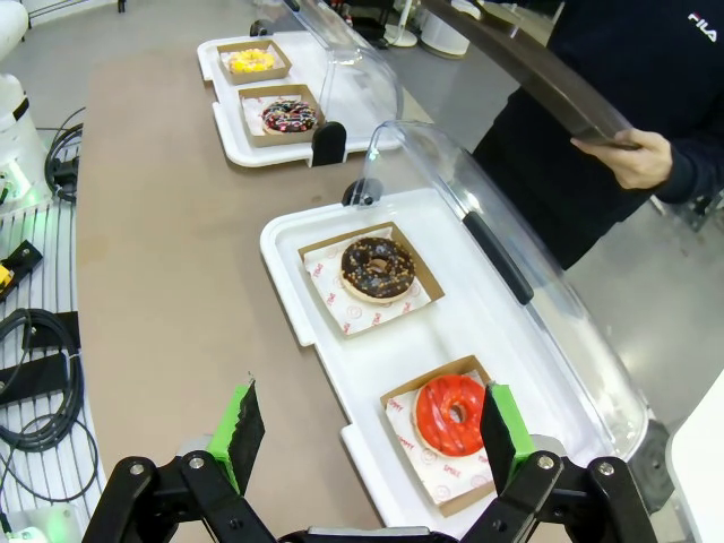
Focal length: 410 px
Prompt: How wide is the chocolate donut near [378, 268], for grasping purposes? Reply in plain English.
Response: The true width of the chocolate donut near [378, 268] is 9.2 cm.

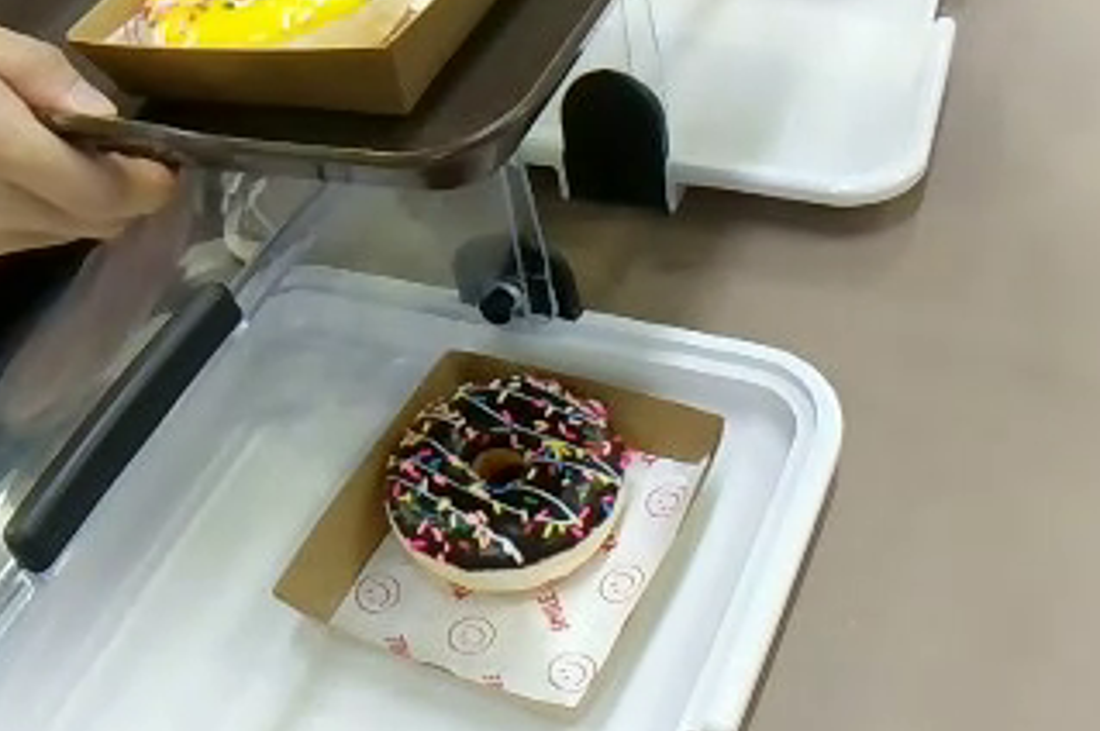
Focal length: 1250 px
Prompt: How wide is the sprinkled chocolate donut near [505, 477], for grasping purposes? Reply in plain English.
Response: The true width of the sprinkled chocolate donut near [505, 477] is 9.1 cm.

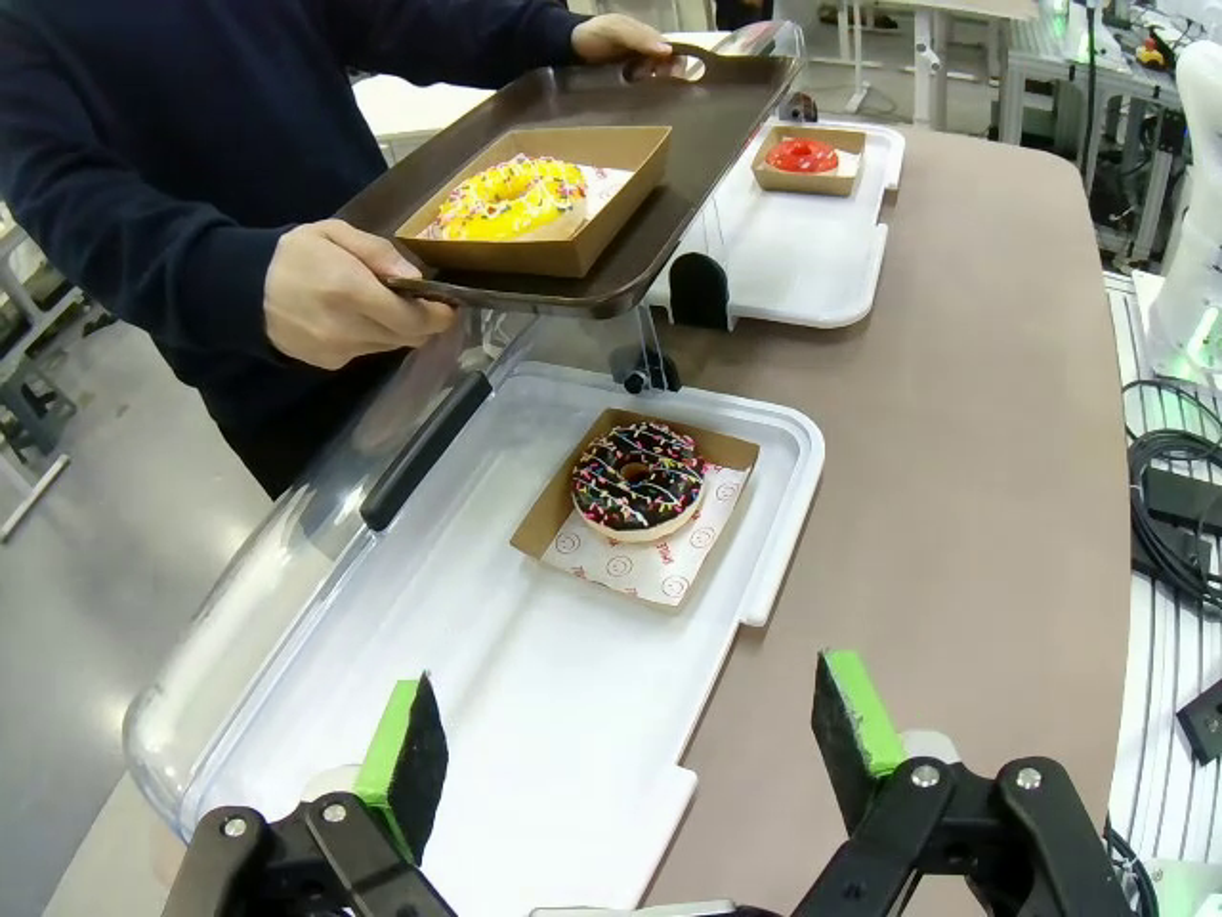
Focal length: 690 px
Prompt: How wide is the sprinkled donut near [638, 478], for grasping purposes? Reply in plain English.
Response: The true width of the sprinkled donut near [638, 478] is 9.1 cm.

